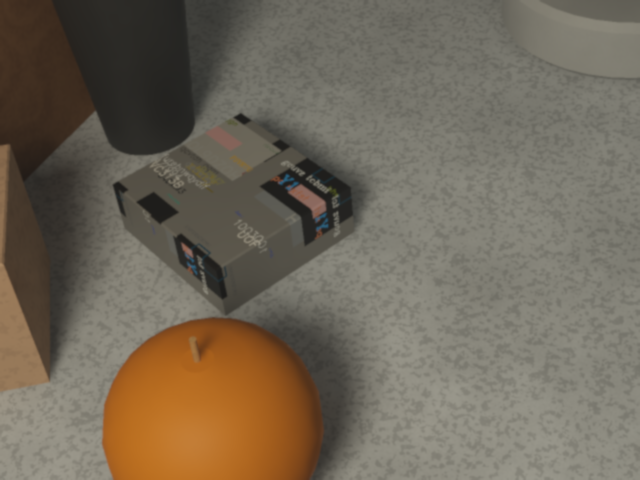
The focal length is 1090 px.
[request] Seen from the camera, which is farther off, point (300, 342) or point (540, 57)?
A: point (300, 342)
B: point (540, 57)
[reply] B
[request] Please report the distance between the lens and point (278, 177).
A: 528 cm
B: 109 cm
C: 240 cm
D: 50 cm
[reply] D
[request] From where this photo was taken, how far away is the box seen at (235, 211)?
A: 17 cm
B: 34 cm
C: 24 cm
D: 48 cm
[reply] D
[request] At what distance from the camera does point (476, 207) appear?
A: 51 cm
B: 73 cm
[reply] A
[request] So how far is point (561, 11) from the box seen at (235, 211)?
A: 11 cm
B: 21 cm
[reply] B
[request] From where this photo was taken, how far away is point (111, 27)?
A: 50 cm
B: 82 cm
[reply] A
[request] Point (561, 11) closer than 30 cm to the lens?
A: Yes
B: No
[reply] B
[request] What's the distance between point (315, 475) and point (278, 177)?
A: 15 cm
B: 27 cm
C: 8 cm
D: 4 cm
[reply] A
